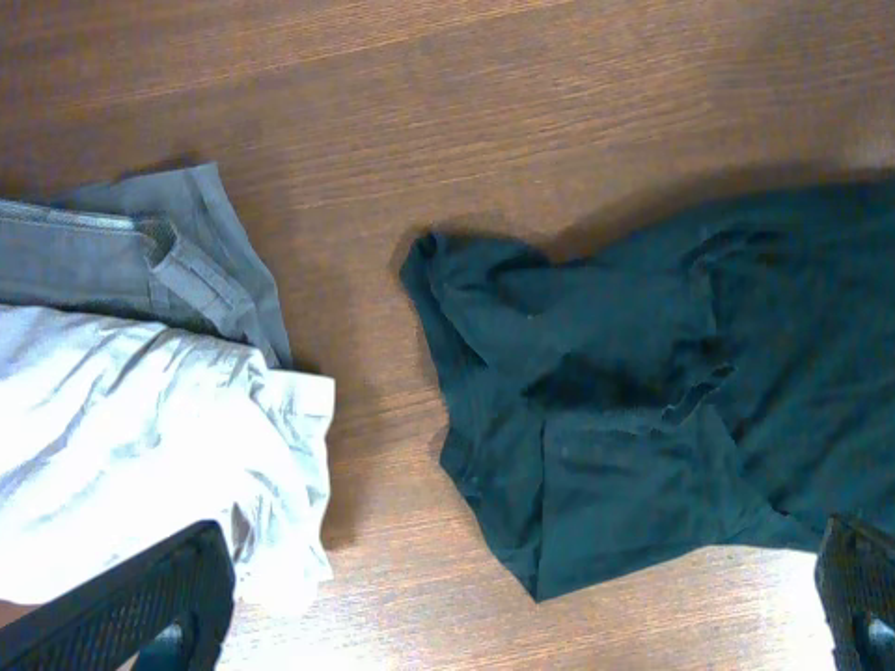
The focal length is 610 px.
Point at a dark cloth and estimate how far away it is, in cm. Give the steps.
Pixel: (836, 347)
Opposite edges: (754, 195), (797, 547)
Span in the image = sqrt((797 - 754)^2 + (547 - 195)^2) = 355 px
Real span: about 23.9 cm
Depth = focal length * real span / span in the image = 610 * 23.9 / 355 = 41.1 cm
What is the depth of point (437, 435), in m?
0.422
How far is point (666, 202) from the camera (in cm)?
41.3
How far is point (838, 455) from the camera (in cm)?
40.8
